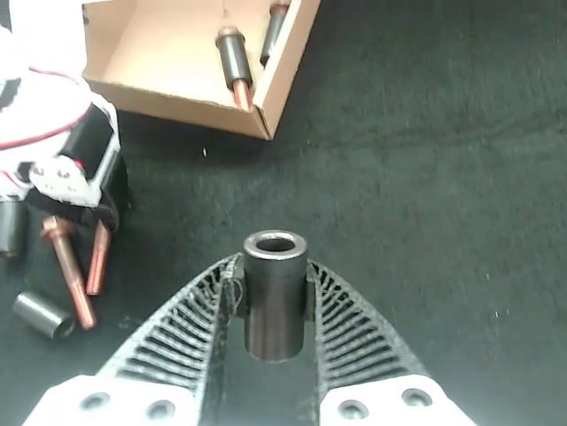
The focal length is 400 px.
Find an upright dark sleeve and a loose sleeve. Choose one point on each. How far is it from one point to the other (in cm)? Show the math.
Upright dark sleeve: at (274, 293), depth: about 12.1 cm
Loose sleeve: at (41, 315), depth: about 24.3 cm
Difference across the image: about 14.7 cm
Depth difference = 24.3 - 12.1 = 12.2 cm
Total distance = sqrt(difference across the image^2 + depth difference^2) = sqrt(14.7^2 + 12.2^2) = 19.1 cm
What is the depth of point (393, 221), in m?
0.240
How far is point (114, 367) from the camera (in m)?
0.083
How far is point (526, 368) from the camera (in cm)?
20.3
